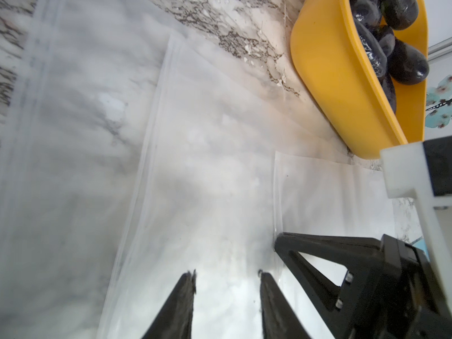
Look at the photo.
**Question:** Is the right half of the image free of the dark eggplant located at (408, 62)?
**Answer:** no

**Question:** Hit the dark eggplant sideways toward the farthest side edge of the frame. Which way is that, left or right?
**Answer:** left

